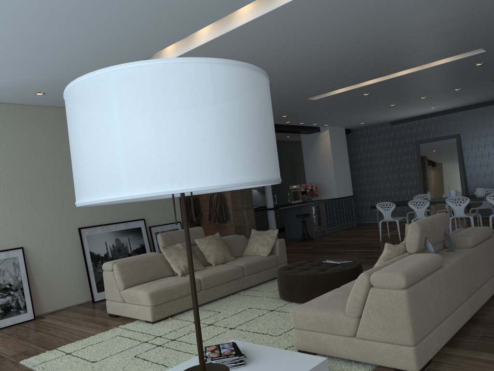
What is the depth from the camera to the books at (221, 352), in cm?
300.8
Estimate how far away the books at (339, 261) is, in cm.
534.9
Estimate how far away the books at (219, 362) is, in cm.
300.7
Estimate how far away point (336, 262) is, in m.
5.327
